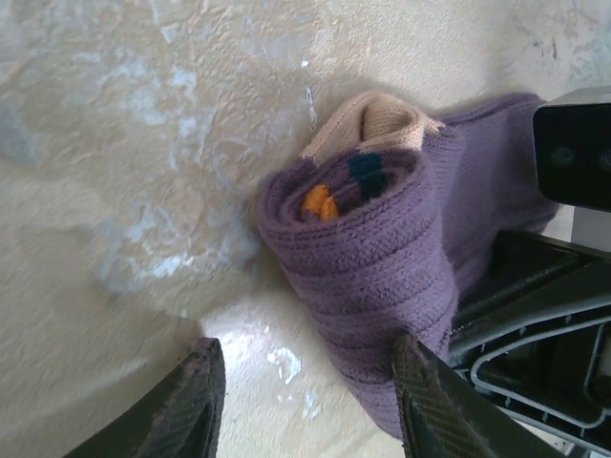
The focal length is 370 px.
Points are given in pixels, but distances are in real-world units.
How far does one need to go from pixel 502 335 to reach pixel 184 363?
0.104m

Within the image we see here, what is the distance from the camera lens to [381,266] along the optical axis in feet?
0.270

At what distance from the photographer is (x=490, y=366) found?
14.2 cm

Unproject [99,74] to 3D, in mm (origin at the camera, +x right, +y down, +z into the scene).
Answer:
(-40, -30, 73)

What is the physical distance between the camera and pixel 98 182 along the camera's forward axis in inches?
2.99

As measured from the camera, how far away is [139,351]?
3.43 inches

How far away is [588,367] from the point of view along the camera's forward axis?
13.0 cm

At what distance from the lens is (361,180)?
0.097 metres

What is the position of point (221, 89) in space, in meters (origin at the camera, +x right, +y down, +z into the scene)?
(-0.019, -0.033, 0.089)

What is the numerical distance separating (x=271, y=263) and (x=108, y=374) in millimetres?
48

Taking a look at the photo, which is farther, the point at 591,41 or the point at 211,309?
the point at 591,41

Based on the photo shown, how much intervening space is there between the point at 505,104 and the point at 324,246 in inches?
5.49

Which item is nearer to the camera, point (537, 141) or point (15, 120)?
point (15, 120)

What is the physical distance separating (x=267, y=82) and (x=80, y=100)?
0.146ft

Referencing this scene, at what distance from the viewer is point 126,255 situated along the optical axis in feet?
0.268

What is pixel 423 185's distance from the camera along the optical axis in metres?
0.085

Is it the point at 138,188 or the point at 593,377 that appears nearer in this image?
the point at 138,188
